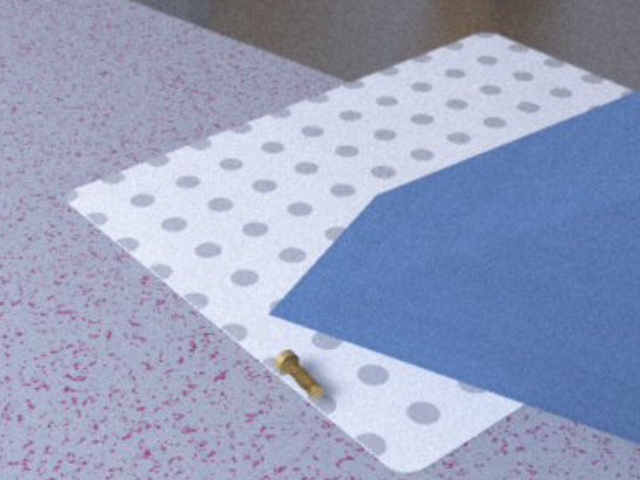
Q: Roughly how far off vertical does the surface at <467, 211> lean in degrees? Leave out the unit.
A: 53
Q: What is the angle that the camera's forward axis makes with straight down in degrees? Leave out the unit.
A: 56
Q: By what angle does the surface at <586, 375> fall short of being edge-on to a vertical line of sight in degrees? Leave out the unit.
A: 0
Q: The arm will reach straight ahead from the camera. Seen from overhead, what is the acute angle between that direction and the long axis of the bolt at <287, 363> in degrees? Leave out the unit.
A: 36
